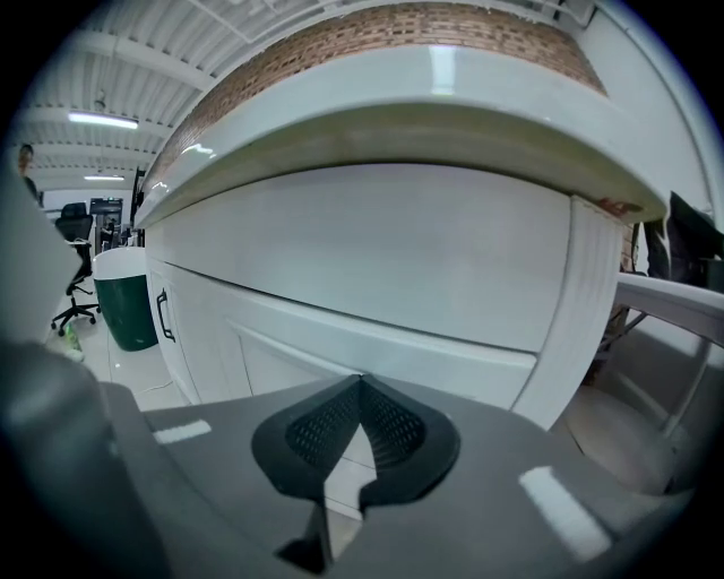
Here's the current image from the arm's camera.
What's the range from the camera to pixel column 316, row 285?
Depth: 0.104 meters.
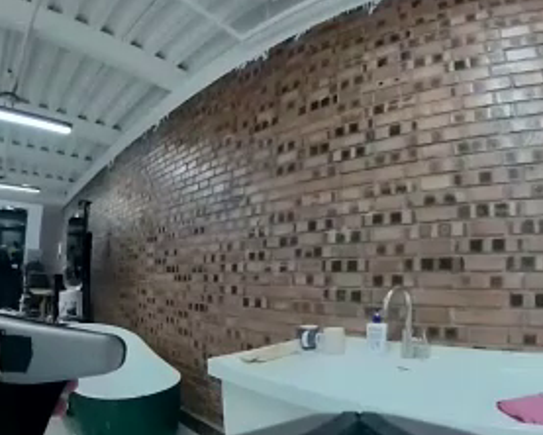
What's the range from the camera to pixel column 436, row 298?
Depth: 0.888 meters.
